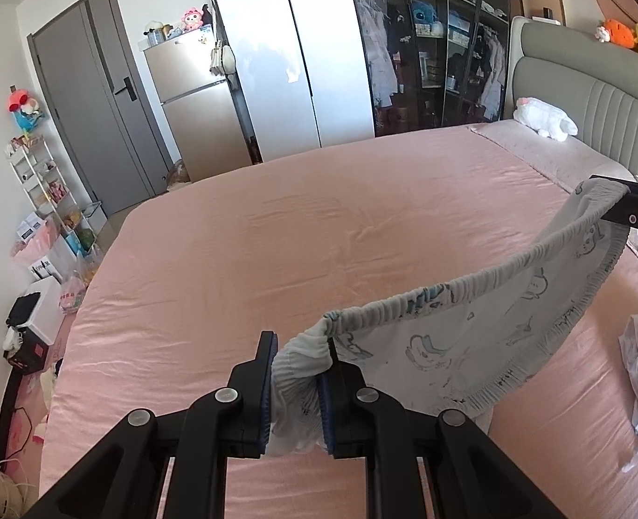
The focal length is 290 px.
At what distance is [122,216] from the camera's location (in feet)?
6.69

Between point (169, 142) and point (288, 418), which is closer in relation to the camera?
point (288, 418)

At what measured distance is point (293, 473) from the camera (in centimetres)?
27.9

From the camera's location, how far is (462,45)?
1479 mm

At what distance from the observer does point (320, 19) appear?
1.25 metres

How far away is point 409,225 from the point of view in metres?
0.61

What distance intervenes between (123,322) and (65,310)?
1.26 metres

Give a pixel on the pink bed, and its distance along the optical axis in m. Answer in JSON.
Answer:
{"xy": [252, 248], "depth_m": 0.620}

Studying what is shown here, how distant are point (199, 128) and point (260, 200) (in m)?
1.17

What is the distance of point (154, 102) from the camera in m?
1.67

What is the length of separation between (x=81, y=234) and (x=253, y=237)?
1865 mm

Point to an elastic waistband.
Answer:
[461,290]

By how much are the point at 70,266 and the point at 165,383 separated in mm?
1682

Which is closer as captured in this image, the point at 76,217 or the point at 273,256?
the point at 273,256

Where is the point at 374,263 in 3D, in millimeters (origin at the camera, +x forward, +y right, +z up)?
(535, 105, -7)

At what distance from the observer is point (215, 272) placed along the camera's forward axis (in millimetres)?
574

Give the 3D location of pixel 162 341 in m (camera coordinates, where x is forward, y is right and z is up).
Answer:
(0.450, -0.281, -0.148)

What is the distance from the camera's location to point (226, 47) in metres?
1.21

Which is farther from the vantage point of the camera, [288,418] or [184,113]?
[184,113]
